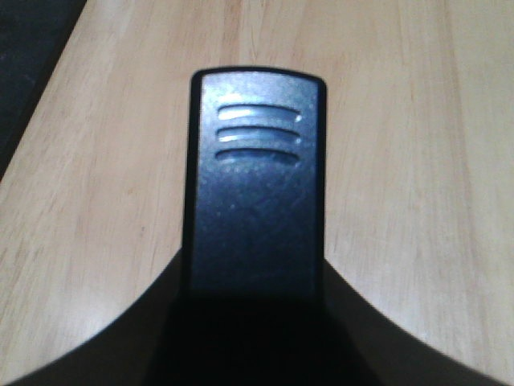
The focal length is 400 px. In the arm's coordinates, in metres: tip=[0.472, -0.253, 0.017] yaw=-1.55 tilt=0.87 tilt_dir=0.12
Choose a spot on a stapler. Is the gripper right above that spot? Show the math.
Stapler: at (255, 184)
Spot straight below the gripper: (249, 275)
Offset right in the image ≈ 0.006 m
Offset up in the image ≈ 0.007 m
Image right, in the arm's axes = (cos(yaw), sin(yaw)) = (cos(-1.55), sin(-1.55)) = (0.021, -1.000)
Image up, in the arm's axes = (-sin(yaw), cos(yaw)) = (1.000, 0.021)
Move = offset right × image right + offset up × image up = 0.006 × (0.021, -1.000) + 0.007 × (1.000, 0.021) = (0.007, -0.006) m
Goal = tip + move = (0.472, -0.253) + (0.007, -0.006) = (0.479, -0.259) m
Distance to move = √(0.007² + (-0.006)²) = 0.009 m
Lined up (within 0.02 m)? 0.009 < 0.02, so yes
